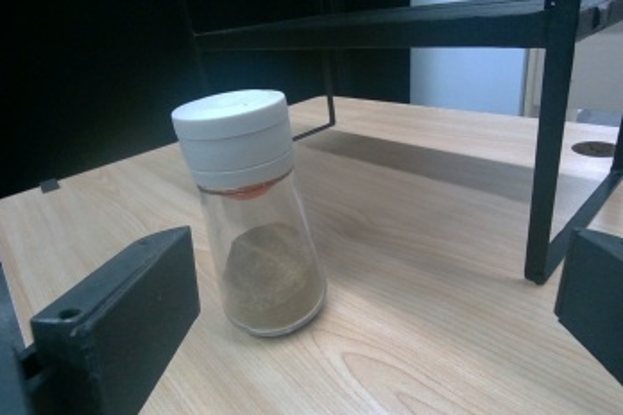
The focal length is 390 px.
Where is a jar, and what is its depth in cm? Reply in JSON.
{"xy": [231, 129], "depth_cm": 17.3}
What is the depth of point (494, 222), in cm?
32.4
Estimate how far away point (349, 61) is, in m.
1.787
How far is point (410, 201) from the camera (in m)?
0.377
